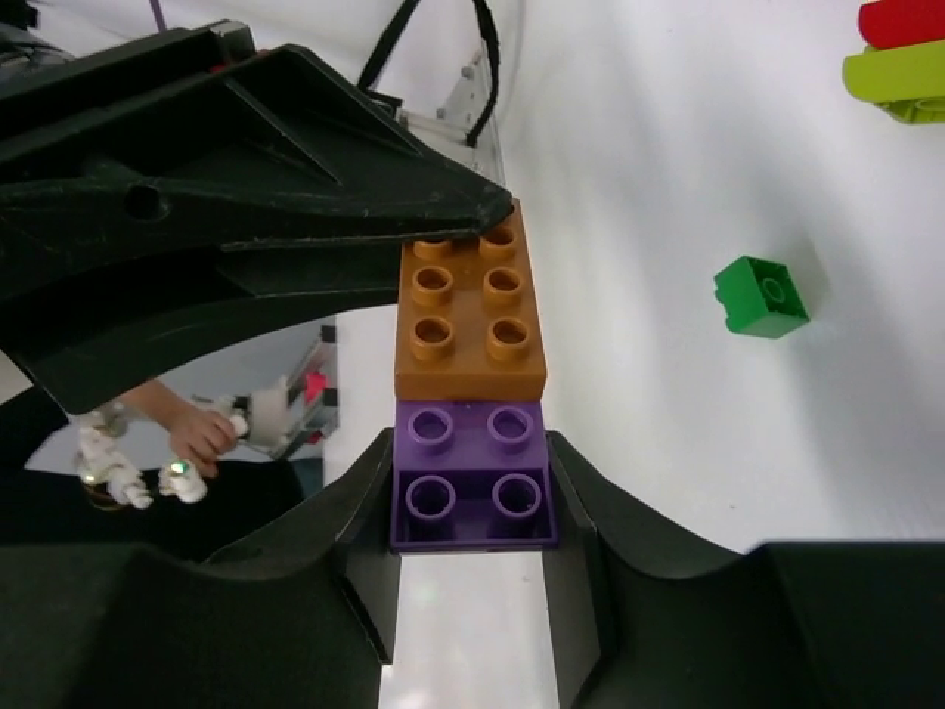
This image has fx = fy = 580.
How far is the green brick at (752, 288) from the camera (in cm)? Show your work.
Physical size ≈ 4.2 cm
Endpoints: (739, 258), (775, 338)
Apparent size = sqrt((775 - 739)^2 + (338 - 258)^2) = 88 px
Distance = focal length * physical size / apparent size = 580 * 4.2 / 88 = 27.7 cm
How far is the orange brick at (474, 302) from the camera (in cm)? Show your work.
Physical size ≈ 3.1 cm
Endpoints: (399, 302), (535, 302)
Apparent size = 535 - 399 = 136 px
Distance = focal length * physical size / apparent size = 580 * 3.1 / 136 = 13.2 cm
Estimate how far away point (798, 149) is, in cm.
27.6
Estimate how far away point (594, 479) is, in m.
0.107
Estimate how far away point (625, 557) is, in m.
0.071
